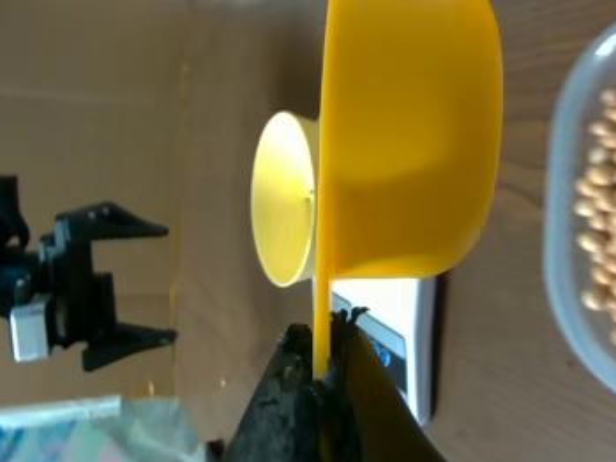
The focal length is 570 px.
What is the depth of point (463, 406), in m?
0.34
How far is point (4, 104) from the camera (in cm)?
101.0
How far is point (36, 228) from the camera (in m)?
1.04
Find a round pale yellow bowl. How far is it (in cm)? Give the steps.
Location: (285, 168)
Endpoints: (280, 284), (287, 113)
Size in pixels = √((287 − 280)² + (284 − 113)²) = 171 px
Physical size ≈ 12.1 cm
Distance = focal length × physical size ÷ size in pixels = 570 × 12.1 ÷ 171 = 40.3 cm
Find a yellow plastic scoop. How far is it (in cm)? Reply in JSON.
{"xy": [410, 120], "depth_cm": 9.6}
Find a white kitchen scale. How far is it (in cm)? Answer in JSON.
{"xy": [399, 298], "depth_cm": 36.7}
